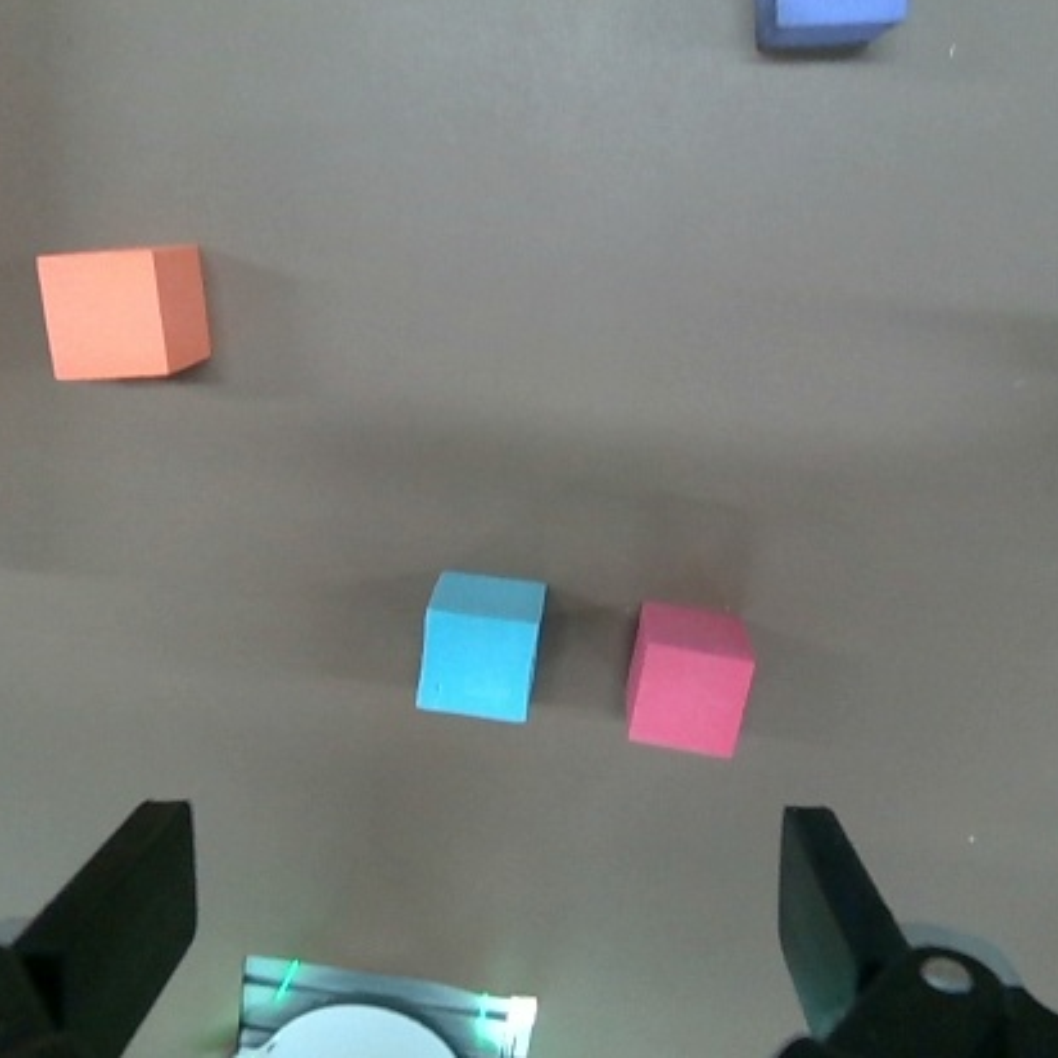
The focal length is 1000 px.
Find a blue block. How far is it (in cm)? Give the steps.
Location: (481, 640)
Opposite edges: (470, 713), (490, 576)
Apparent size = √((490 − 470)² + (713 − 576)²) = 138 px
Actual size ≈ 7.8 cm
Depth = focal length × actual size / apparent size = 1000 × 7.8 / 138 = 56.5 cm
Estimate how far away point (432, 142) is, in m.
0.53
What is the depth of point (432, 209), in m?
0.54
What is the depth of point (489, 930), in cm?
65.0
